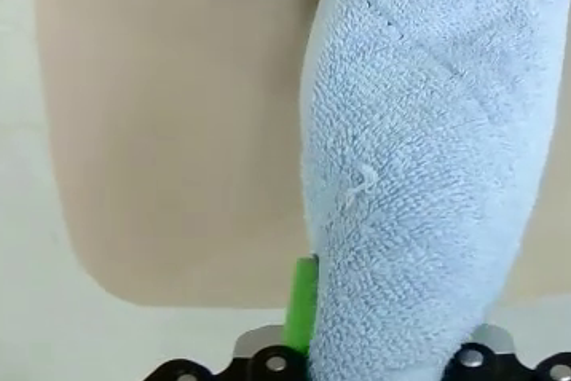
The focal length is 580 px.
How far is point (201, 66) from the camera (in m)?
0.253
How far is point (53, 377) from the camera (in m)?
1.460
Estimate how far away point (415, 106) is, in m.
0.129
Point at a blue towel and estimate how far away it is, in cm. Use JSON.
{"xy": [448, 106], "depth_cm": 12.9}
